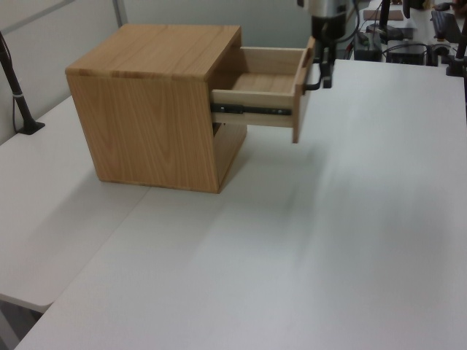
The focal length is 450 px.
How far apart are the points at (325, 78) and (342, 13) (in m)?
0.152
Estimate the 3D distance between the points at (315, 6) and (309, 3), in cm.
2.0
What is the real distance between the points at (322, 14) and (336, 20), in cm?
3.4
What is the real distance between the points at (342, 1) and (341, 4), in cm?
0.6
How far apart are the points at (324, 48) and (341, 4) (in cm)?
10.1
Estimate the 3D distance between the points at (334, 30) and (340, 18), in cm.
2.6
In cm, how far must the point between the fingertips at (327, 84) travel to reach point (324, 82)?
1.4
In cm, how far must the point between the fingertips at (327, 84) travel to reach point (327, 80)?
2.4
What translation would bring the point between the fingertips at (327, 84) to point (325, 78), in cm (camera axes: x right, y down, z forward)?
-1.2, -1.1, -2.4
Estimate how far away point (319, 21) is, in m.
0.962
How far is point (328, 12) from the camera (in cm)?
93.7
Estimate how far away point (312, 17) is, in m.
0.981
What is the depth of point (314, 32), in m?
0.991
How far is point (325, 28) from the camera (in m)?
0.964
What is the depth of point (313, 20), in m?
0.976
